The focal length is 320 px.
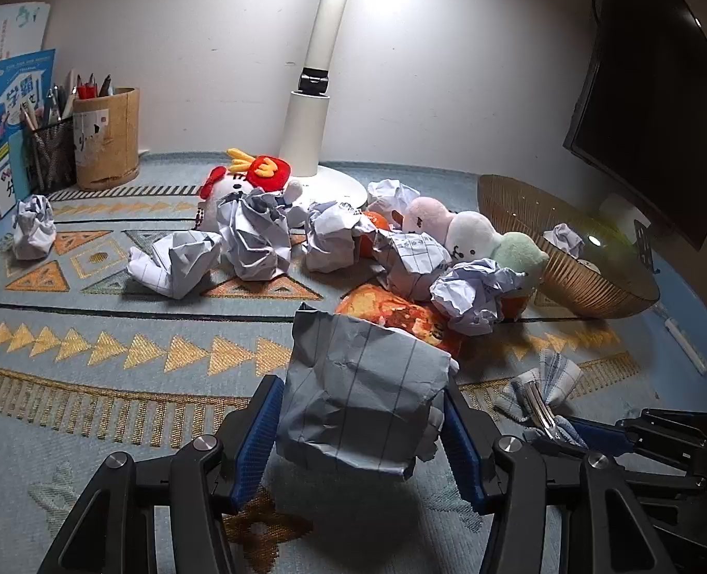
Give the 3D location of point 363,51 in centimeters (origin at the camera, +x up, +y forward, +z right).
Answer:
(31.6, 34.1, 1.3)

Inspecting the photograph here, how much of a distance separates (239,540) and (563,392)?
0.663 feet

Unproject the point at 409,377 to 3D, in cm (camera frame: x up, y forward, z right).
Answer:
(-2.7, 9.2, 1.7)

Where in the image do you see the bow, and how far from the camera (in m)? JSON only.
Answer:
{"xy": [541, 389], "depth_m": 0.171}

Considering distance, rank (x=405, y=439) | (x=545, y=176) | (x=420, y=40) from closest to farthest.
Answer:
1. (x=405, y=439)
2. (x=420, y=40)
3. (x=545, y=176)

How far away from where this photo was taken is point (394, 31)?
0.326 meters

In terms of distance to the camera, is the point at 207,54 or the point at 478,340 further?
the point at 207,54

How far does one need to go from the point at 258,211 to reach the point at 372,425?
0.561 feet

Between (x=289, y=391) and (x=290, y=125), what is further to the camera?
(x=290, y=125)

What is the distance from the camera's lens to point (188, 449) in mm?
69

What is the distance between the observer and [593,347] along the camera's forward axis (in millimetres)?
255

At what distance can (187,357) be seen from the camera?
0.528 ft

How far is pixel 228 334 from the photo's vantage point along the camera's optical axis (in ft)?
0.597

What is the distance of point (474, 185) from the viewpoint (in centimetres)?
48.8

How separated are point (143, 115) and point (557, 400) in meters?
0.552

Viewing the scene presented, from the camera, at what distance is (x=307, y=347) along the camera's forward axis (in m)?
0.109

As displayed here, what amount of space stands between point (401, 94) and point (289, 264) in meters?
0.320

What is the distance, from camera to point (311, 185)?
34.7 cm

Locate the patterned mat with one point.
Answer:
[74,420]
